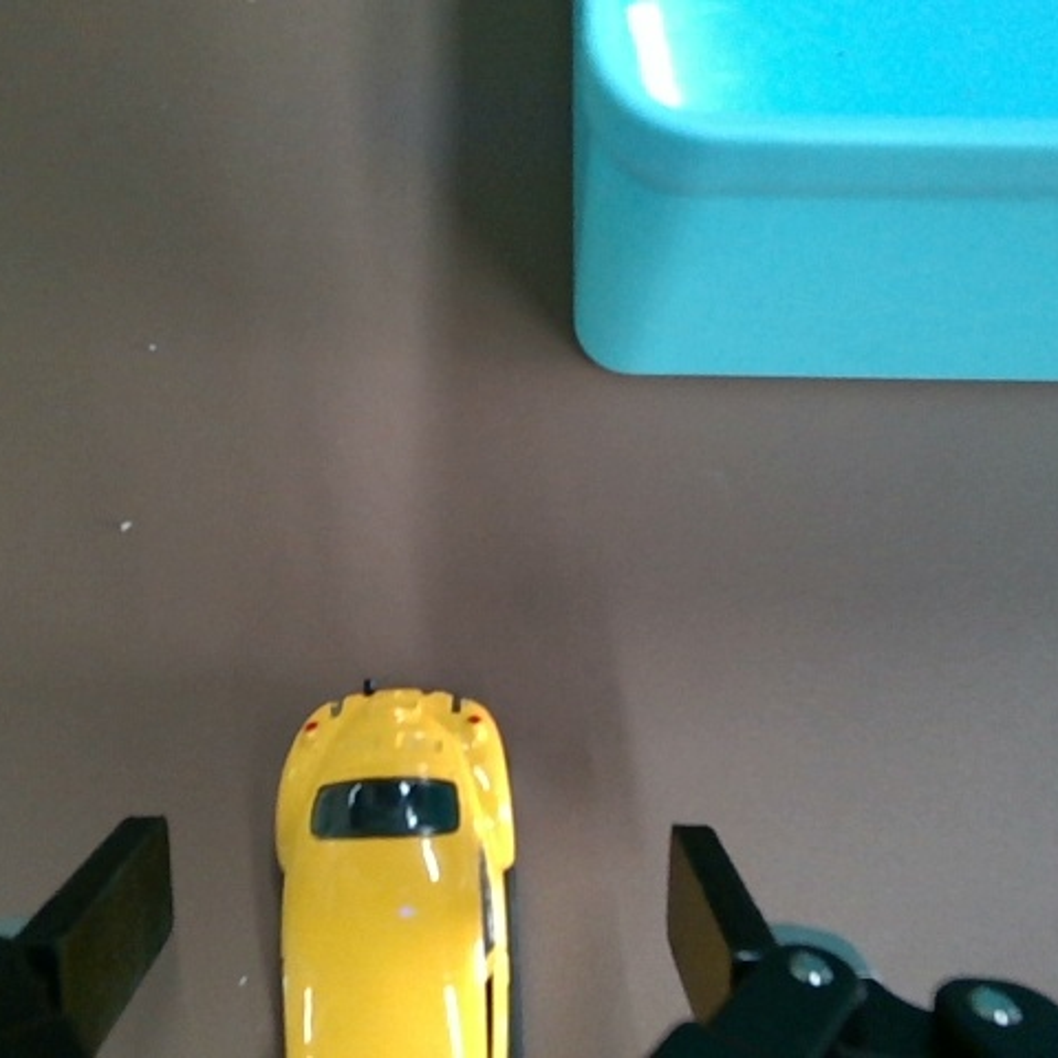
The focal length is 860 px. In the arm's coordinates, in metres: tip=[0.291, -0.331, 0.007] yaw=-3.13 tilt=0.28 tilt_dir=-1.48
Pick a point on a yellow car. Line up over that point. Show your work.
Yellow car: pixel (397, 849)
Going straight down, the gripper lands at: (427, 843)
Offset right in the picture ~ -0.003 m
Offset up in the picture ~ 0.002 m
Picture right, in the arm's axes = (cos(yaw), sin(yaw)) = (cos(-3.13), sin(-3.13)) = (-1.000, -0.012)
Picture up, in the arm's axes = (-sin(yaw), cos(yaw)) = (0.012, -1.000)
Move = offset right * picture right + offset up * picture up = -0.003 * (-1.000, -0.012) + 0.002 * (0.012, -1.000) = (0.003, -0.002) m
Target = tip + move = (0.291, -0.331) + (0.003, -0.002) = (0.294, -0.333) m
Distance to move = sqrt(0.003**2 + (-0.002)**2) = 0.004 m
Lined up already (within 0.02 m)? 0.004 < 0.02, so yes
